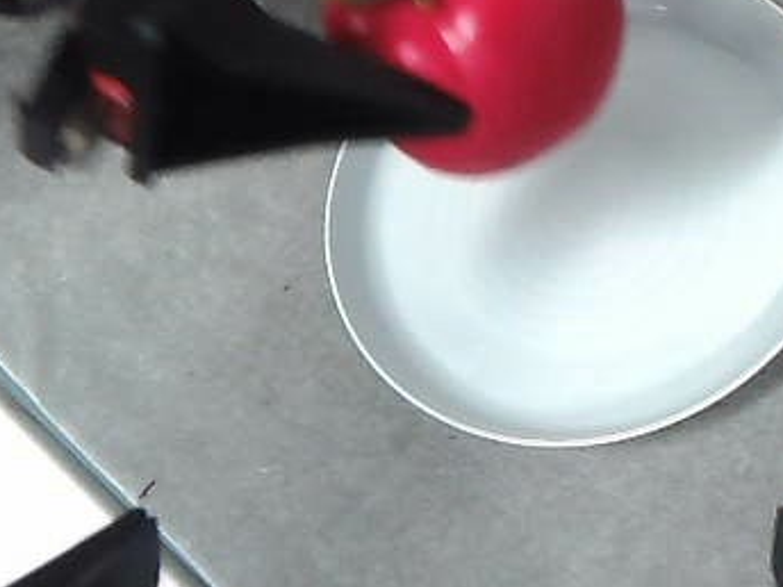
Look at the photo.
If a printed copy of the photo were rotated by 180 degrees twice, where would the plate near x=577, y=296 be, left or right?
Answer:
Right.
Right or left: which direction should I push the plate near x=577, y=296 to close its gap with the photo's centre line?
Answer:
Left.
